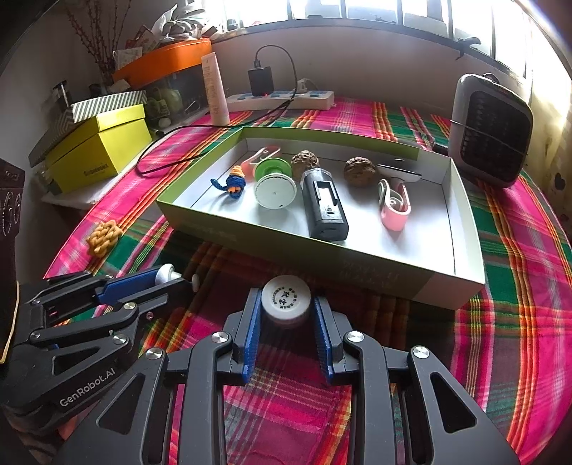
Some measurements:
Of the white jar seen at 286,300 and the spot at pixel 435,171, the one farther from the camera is the spot at pixel 435,171.
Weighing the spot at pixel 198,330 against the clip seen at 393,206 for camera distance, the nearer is the spot at pixel 198,330.
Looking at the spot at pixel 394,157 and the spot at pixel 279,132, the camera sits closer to the spot at pixel 394,157.
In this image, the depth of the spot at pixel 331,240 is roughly 15.5cm.
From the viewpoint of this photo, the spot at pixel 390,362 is 6.6cm away.
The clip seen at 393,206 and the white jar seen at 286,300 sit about 11.7cm from each other.
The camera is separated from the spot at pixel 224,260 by 15.8cm.
